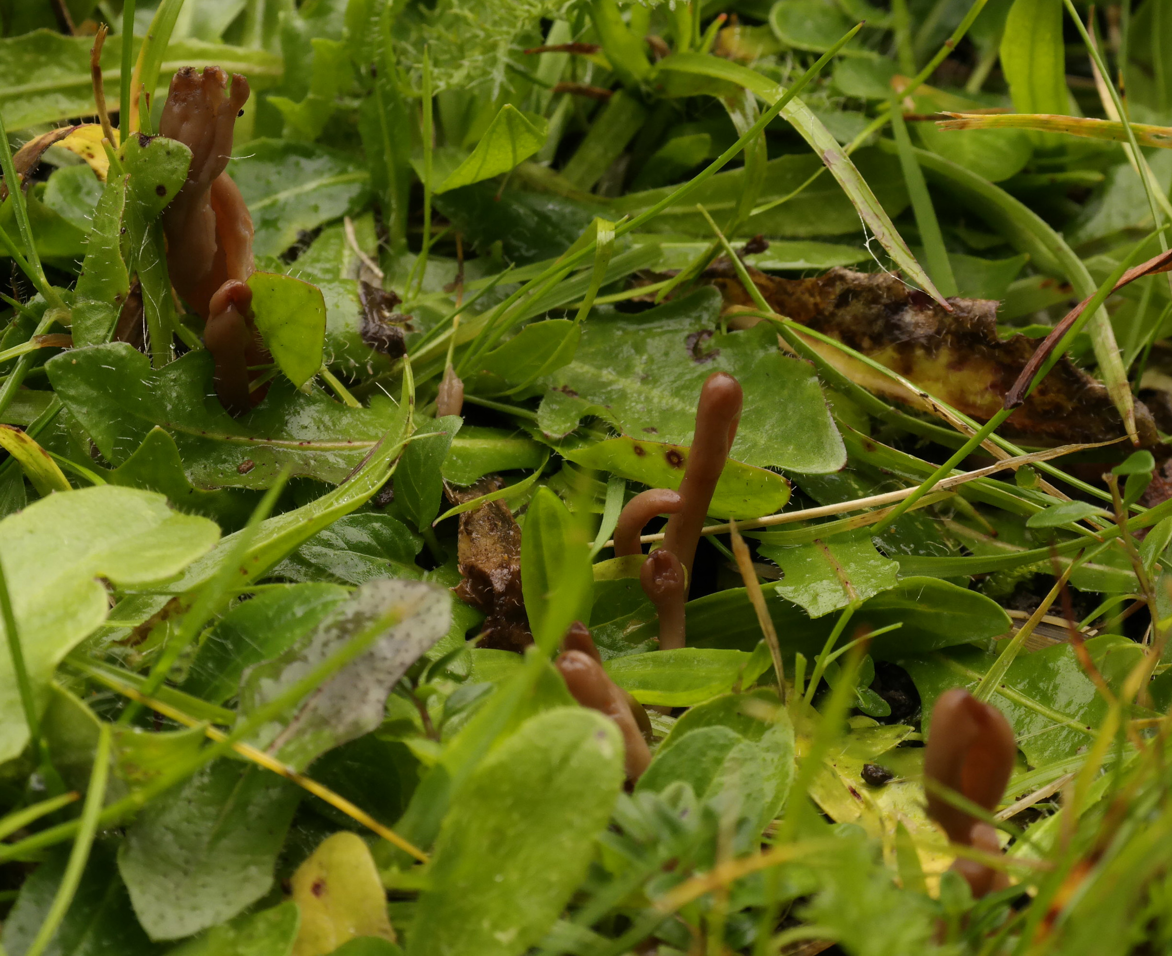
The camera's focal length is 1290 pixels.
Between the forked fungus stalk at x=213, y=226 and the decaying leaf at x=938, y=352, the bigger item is the decaying leaf.
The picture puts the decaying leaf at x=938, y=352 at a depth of 191 mm.
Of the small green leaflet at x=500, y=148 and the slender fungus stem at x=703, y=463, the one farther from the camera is the small green leaflet.
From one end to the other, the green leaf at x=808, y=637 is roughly 49 mm.
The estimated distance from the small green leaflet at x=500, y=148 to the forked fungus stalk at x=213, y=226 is 46 mm.
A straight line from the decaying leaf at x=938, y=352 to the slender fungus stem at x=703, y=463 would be 58 mm long.
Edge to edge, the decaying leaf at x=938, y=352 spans 17 mm.
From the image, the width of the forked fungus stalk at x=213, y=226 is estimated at 11 mm.
